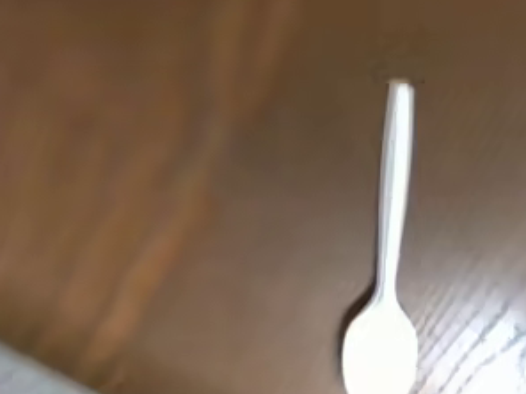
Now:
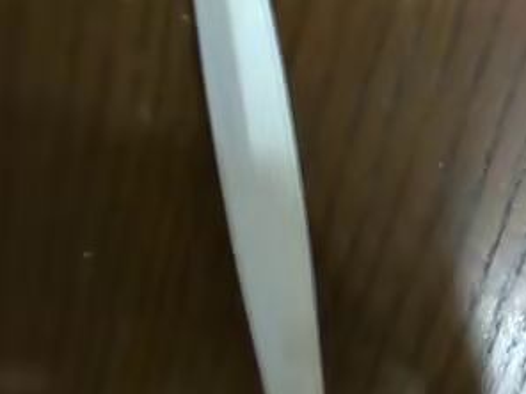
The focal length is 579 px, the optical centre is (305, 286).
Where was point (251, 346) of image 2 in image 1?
[377, 229]
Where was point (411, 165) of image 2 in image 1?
[443, 176]
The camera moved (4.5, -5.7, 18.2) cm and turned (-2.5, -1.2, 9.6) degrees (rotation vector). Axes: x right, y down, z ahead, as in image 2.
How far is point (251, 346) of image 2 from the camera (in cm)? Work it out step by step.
Same point in image 1: (377, 229)
Lens distortion: small
Without the rotation = (377, 229) rotated by (2.5, 1.2, -9.6) degrees = (377, 191)
Shift in y = 191 - 346 = -155 px
Pixels from centre = 191 - 286 = -95 px
Depth = (focal length · move down - pixels from centre · move ahead) / shift = (579 · (-5.7) - (-95) · 18.2) / (-155) = (-3300.3 - (-1729)) / (-155) = -1571.3 / (-155) = 10.1 cm
